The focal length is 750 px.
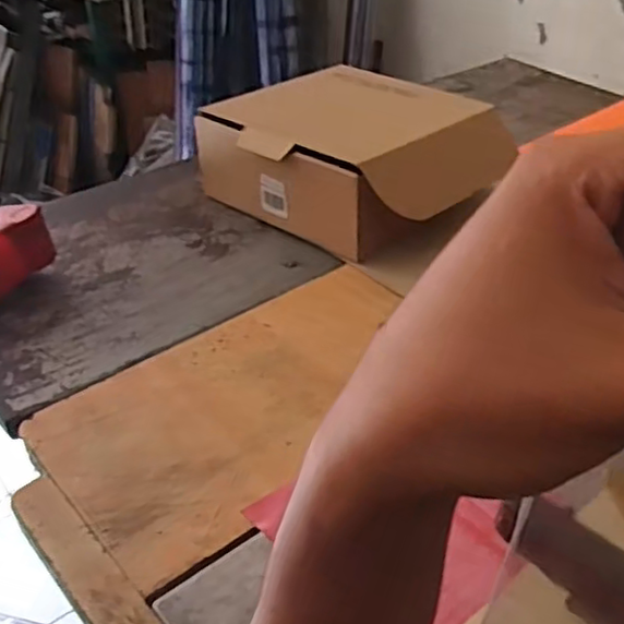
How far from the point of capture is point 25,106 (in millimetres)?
2556

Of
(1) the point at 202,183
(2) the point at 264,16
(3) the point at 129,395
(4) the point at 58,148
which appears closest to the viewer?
(3) the point at 129,395

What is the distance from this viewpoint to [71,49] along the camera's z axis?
2.51 m

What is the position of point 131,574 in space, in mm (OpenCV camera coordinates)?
(-126, 184, 517)

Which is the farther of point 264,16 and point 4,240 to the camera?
point 264,16

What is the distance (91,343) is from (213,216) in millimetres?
268

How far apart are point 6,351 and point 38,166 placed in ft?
6.77

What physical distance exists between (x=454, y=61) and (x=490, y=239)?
2.17 m

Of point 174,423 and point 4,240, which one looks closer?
point 174,423

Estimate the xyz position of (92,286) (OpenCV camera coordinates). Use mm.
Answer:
(-234, -26, 811)

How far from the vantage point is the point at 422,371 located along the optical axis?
18.5cm

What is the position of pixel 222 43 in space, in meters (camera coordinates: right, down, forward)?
(-0.254, -0.758, 2.192)

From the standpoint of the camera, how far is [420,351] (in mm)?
187

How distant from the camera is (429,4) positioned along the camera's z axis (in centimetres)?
222.7

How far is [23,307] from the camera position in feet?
2.51

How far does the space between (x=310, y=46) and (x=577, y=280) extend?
7.727ft

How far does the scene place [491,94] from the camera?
51.94 inches

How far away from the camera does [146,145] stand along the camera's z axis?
255.1 centimetres

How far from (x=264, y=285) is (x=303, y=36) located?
5.724 ft

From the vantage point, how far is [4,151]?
253.6 cm

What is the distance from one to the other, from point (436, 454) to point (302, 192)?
2.261 ft

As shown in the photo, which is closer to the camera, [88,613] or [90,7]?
[88,613]

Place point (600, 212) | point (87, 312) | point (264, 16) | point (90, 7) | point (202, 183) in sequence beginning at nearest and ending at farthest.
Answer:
1. point (600, 212)
2. point (87, 312)
3. point (202, 183)
4. point (264, 16)
5. point (90, 7)
